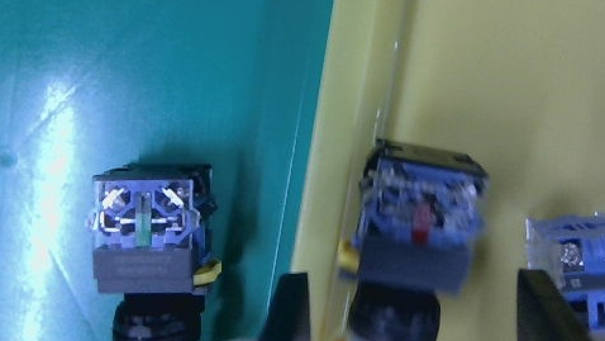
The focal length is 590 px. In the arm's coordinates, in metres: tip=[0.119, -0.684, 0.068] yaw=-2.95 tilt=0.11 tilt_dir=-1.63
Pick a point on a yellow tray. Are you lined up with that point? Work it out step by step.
Yellow tray: at (552, 14)
Spot straight below the gripper: (405, 279)
Offset right in the image ≈ 0.060 m
Offset up in the image ≈ 0.084 m
Image right, in the arm's axes = (cos(yaw), sin(yaw)) = (cos(-2.95), sin(-2.95)) = (-0.982, -0.190)
Image up, in the arm's axes = (-sin(yaw), cos(yaw)) = (0.190, -0.982)
Move = offset right × image right + offset up × image up = 0.060 × (-0.982, -0.190) + 0.084 × (0.190, -0.982) = (-0.043, -0.094) m
Target = tip + move = (0.119, -0.684) + (-0.043, -0.094) = (0.076, -0.778) m
Distance to move = √((-0.043)² + (-0.094)²) = 0.103 m
Lined up (within 0.02 m)? 0.103 ≥ 0.02, so no
